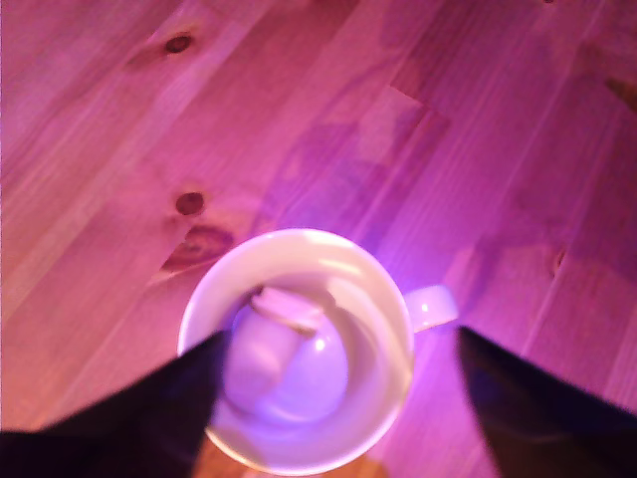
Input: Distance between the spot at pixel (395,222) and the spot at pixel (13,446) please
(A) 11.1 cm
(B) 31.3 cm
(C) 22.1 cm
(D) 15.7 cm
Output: C
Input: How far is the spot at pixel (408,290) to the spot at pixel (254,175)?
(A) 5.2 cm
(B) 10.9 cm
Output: B
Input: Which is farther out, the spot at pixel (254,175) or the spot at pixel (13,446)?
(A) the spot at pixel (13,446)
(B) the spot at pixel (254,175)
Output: B
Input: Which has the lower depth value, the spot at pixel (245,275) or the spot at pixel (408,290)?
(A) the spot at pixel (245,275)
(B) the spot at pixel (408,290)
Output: A
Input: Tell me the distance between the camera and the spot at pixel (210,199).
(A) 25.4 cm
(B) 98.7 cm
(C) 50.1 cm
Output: A
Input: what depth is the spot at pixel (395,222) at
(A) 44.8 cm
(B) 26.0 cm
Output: B
